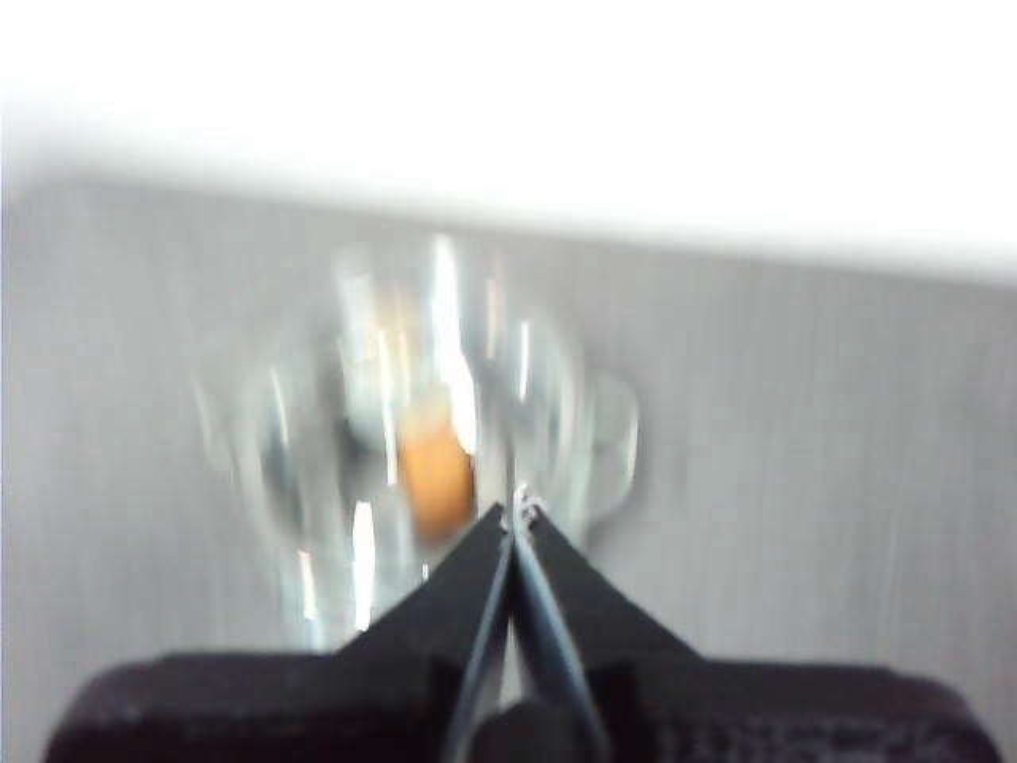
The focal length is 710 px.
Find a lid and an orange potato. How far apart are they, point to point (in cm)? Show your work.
Lid: at (310, 461), depth ≈ 54.5 cm
Orange potato: at (433, 461), depth ≈ 49.7 cm
Gap in the image plane ≈ 9.9 cm
Depth gap = 54.5 - 49.7 = 4.8 cm
Total distance = sqrt(gap in the image plane^2 + depth gap^2) = sqrt(9.9^2 + 4.8^2) = 11.0 cm
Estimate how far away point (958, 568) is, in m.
0.525
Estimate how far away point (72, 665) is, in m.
0.507
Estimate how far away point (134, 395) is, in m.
0.671
